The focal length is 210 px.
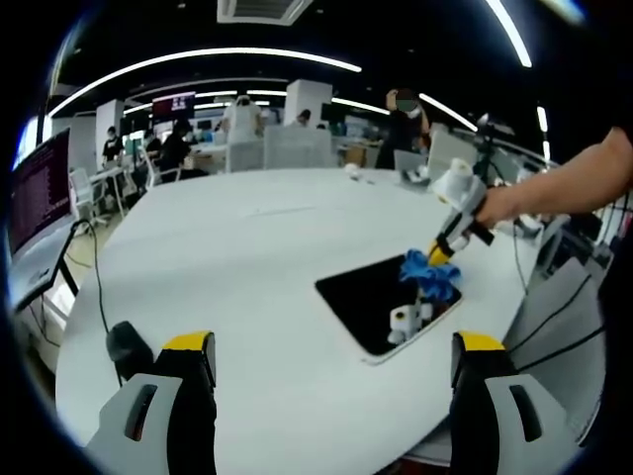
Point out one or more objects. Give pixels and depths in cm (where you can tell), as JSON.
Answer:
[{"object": "round white table", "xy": [267, 257], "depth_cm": 37.9}, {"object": "mirror", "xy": [371, 297]}, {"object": "black cable", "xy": [100, 297]}]

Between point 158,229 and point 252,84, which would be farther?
point 252,84

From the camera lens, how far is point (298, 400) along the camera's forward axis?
0.549 ft

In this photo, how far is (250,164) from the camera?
158.9 centimetres

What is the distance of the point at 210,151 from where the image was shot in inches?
86.09

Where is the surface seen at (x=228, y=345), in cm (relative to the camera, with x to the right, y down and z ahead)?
(-11.8, 12.4, 21.1)

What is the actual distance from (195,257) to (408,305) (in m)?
0.391

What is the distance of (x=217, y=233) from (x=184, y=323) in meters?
0.260

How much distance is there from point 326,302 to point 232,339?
140mm

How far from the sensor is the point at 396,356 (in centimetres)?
22.1

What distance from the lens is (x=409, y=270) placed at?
0.369 meters

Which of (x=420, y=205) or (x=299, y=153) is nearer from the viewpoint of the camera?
(x=420, y=205)

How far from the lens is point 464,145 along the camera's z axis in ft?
3.791

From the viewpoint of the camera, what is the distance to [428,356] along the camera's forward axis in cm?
21.9

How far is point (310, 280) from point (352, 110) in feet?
18.079

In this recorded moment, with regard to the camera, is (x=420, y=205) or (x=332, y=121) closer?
(x=420, y=205)

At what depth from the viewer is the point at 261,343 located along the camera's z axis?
8.80 inches

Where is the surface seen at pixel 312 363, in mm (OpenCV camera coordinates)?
(-17, 136, 209)
